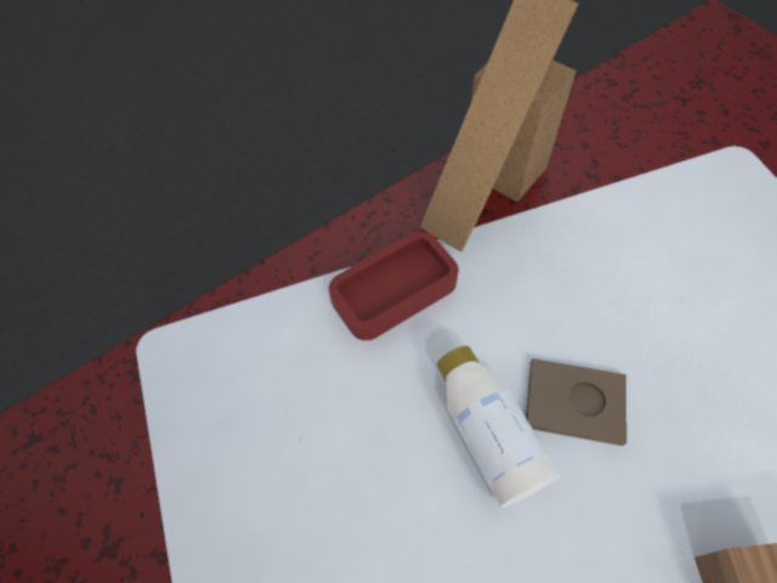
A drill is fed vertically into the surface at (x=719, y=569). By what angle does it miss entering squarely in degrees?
90
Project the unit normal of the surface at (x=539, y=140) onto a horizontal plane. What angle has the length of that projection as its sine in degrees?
89
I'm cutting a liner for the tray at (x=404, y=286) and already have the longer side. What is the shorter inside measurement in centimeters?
4
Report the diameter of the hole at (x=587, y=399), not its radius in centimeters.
3
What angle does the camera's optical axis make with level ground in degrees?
59
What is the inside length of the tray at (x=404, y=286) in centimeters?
9
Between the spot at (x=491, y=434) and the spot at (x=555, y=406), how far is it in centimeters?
7
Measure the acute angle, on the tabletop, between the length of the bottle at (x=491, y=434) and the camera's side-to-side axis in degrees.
65
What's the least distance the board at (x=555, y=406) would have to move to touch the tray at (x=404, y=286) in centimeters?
9
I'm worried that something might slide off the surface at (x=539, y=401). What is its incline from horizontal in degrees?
0
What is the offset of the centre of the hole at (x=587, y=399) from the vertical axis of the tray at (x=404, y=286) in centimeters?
18
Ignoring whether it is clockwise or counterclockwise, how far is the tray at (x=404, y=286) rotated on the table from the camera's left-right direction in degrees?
33
